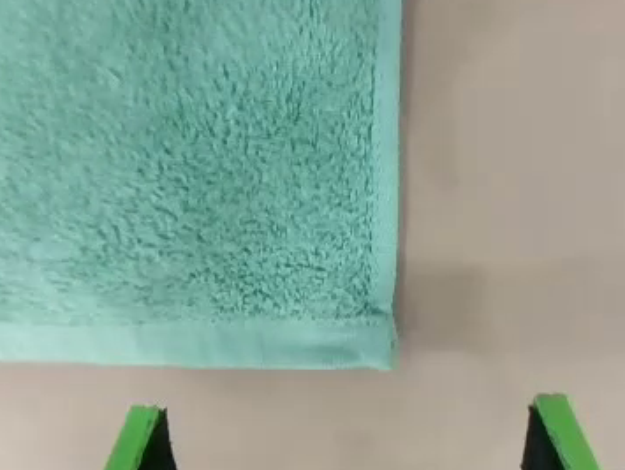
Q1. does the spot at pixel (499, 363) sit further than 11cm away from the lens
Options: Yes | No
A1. Yes

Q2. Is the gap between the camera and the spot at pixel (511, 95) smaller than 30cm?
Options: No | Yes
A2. Yes

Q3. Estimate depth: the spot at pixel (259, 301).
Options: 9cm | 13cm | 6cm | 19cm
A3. 19cm

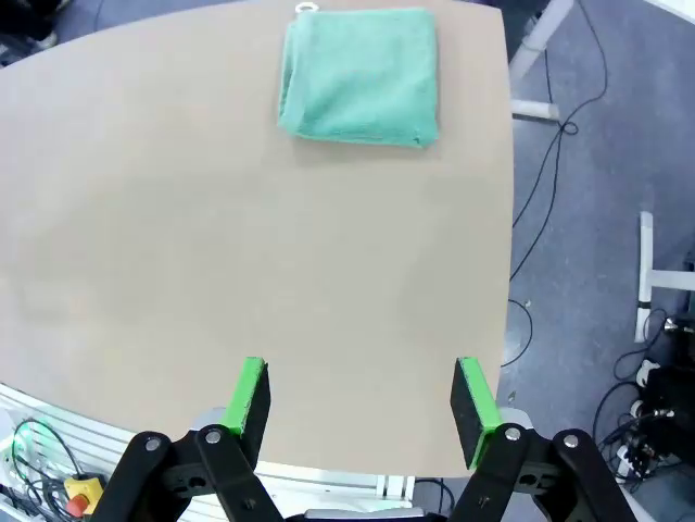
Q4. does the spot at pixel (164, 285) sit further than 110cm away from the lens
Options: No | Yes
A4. No

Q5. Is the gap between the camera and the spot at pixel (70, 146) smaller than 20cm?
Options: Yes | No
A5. No

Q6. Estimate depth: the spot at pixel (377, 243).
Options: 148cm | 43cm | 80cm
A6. 43cm

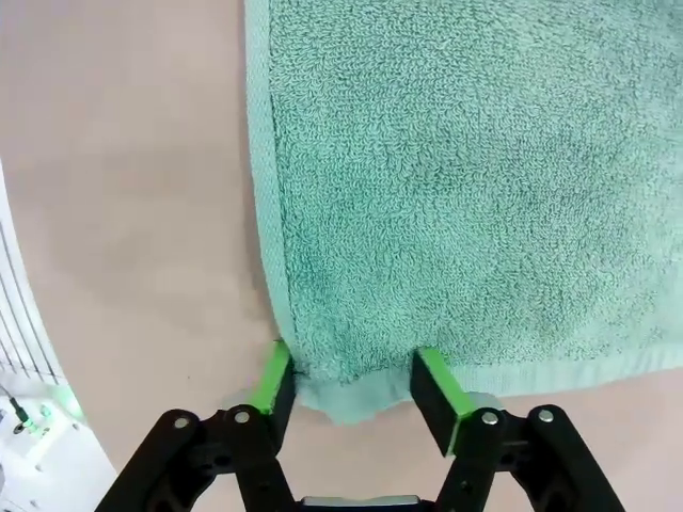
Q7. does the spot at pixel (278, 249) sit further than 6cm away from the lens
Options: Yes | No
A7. Yes

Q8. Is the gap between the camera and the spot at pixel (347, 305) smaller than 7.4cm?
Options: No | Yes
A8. No

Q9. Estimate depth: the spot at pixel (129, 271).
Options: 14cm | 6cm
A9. 14cm

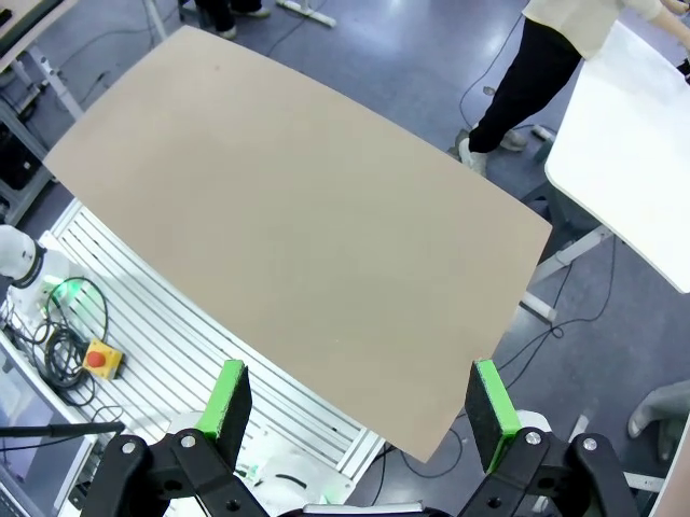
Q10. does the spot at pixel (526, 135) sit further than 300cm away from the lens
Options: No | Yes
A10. No

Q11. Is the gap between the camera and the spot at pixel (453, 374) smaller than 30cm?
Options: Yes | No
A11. No

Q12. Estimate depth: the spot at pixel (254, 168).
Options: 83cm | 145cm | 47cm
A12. 83cm

